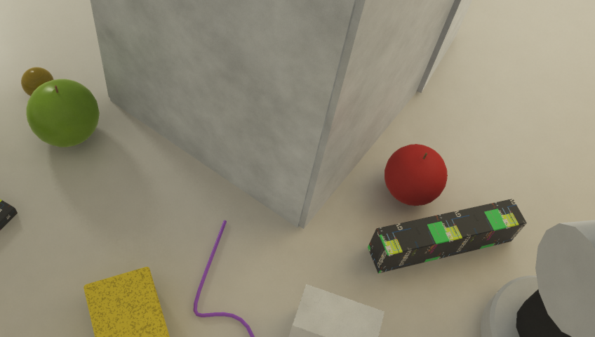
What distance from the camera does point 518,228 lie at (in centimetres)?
74.3

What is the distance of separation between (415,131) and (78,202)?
45.0 centimetres

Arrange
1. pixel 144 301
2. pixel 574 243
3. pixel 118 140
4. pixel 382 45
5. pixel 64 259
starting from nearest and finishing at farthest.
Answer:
pixel 574 243 → pixel 382 45 → pixel 144 301 → pixel 64 259 → pixel 118 140

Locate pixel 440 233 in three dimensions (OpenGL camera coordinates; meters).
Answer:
(0.165, -0.075, -0.712)

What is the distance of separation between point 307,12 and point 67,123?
36.1 centimetres

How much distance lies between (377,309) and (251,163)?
0.714 feet

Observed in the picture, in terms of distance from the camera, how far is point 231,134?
696 millimetres

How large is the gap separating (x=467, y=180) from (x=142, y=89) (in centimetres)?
43.5

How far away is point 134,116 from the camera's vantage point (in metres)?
0.811

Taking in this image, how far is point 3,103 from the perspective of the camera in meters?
0.799

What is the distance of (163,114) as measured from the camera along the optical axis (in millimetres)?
761

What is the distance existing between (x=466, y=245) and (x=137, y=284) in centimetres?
38.2

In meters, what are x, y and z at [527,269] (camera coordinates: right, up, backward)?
(0.282, -0.124, -0.754)

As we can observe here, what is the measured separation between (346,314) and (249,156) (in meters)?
0.209

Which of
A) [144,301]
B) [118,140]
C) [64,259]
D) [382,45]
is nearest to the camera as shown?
[382,45]

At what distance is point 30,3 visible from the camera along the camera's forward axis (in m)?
0.907

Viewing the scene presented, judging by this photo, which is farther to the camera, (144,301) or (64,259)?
(64,259)

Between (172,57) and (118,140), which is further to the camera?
(118,140)

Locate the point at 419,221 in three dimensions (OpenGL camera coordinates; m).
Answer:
(0.141, -0.062, -0.717)

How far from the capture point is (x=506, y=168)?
841 mm

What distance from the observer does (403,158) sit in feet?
2.446

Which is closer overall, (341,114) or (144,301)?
(341,114)

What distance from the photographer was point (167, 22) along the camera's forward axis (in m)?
0.627
